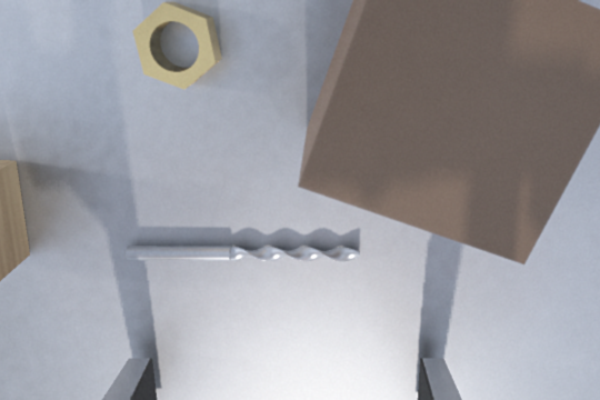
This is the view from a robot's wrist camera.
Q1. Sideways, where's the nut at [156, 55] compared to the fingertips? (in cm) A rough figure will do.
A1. 3 cm left.

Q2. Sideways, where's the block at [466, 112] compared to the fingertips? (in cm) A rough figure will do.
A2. 3 cm right.

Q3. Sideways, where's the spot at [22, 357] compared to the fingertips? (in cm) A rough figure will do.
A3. 7 cm left.

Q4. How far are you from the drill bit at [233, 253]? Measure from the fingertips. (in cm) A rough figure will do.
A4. I estimate 4 cm.

